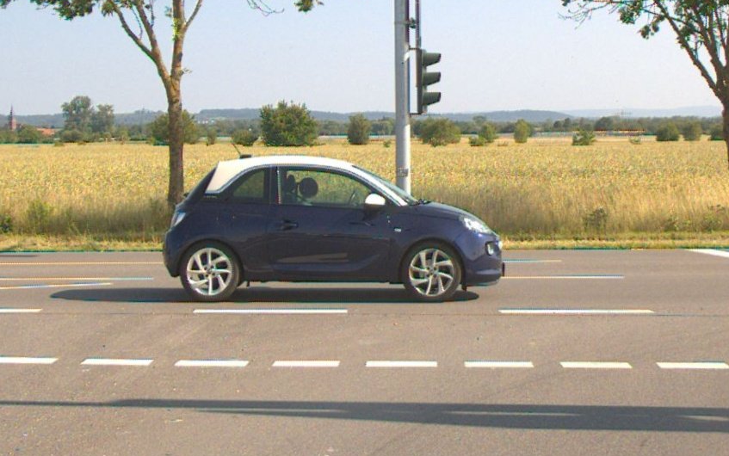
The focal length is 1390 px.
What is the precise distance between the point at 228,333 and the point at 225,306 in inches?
95.6

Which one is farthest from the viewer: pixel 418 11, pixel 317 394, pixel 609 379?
pixel 418 11

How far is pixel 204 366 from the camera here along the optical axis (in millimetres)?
10009

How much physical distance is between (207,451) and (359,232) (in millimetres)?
7472

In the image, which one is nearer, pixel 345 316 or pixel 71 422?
pixel 71 422

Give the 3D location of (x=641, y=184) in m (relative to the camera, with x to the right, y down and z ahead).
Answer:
(8.20, -1.22, 40.99)

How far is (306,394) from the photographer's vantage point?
8796 mm

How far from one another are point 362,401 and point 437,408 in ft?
1.64

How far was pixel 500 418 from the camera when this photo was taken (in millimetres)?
8042

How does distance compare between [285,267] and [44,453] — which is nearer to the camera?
[44,453]

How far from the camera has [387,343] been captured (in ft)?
36.4

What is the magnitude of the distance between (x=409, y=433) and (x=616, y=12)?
107 ft

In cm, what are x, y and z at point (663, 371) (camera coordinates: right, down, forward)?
(208, 95, 972)

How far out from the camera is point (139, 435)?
24.7 feet

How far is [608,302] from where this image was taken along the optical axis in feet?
47.3

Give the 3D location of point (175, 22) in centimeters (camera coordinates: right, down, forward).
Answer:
(-460, -476, 3369)

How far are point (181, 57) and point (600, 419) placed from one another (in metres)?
27.1

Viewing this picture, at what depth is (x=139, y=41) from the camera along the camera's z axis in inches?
1347

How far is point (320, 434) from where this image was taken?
24.7 ft

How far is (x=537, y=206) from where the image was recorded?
122ft

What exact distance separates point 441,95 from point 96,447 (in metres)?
19.2

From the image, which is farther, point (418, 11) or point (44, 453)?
point (418, 11)

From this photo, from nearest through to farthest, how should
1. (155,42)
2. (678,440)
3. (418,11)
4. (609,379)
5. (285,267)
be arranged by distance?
(678,440) < (609,379) < (285,267) < (418,11) < (155,42)
